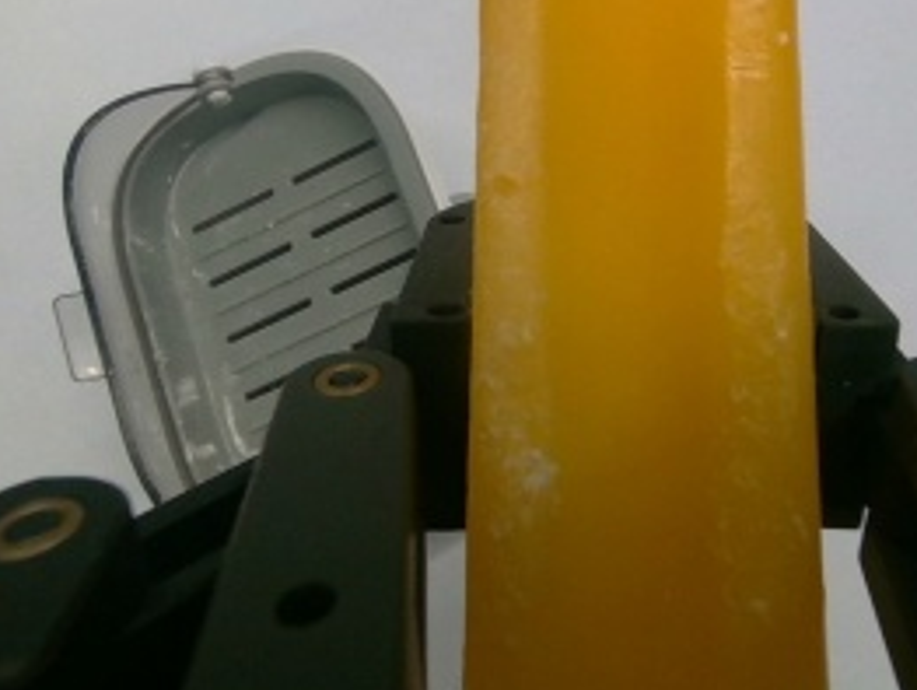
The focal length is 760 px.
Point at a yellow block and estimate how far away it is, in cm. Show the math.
Position in the image: (642, 516)
Endpoints: (477, 280), (806, 280)
Size in the image = 806 − 477 = 329 px
Actual size ≈ 3.3 cm
Depth = focal length × actual size / size in the image = 760 × 3.3 / 329 = 7.6 cm
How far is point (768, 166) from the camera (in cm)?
7.6
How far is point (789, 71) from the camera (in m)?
0.078
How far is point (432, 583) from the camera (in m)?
0.212
